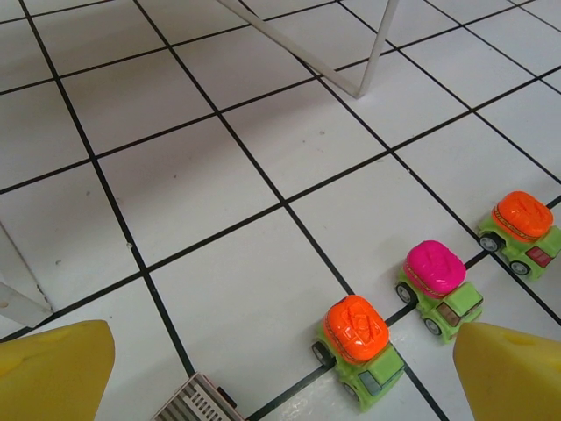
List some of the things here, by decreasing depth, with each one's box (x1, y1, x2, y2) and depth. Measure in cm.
- green toy truck: [479, 191, 561, 281], 20.6 cm
- green toy truck: [395, 240, 483, 343], 18.3 cm
- white metal frame: [0, 224, 53, 327], 16.3 cm
- green toy truck: [312, 296, 404, 411], 16.1 cm

